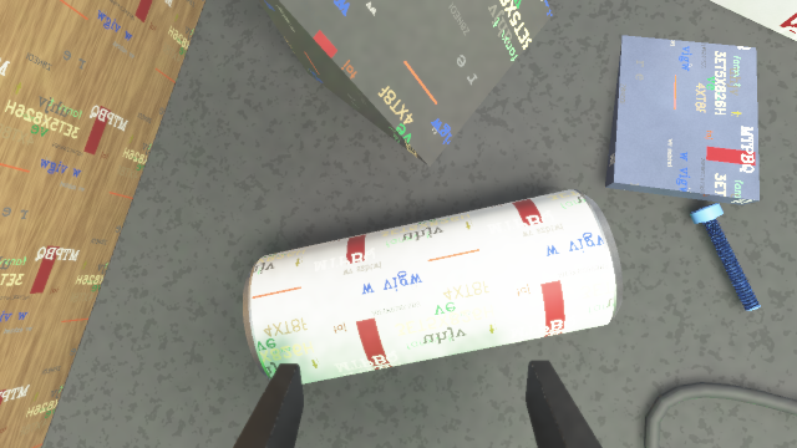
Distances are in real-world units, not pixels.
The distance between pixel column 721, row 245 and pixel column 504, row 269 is 10.5 cm.
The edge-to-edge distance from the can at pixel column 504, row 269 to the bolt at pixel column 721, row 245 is 4.8 cm.
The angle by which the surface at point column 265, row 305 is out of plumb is 77°.
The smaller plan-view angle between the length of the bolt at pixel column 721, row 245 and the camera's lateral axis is 69°.
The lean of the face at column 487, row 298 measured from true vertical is 75°.
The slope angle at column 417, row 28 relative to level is 55°.
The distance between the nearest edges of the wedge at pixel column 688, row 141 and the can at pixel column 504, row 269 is 2.0 cm.
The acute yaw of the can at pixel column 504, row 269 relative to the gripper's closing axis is 11°.
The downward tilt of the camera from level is 81°.
